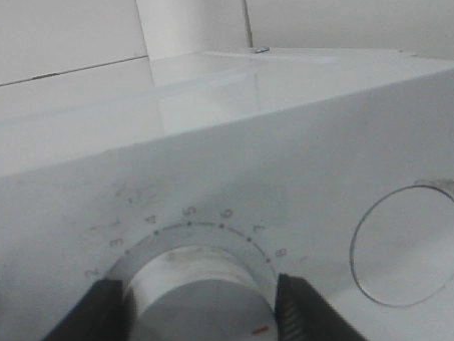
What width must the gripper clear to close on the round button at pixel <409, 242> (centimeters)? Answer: 3.6 centimeters
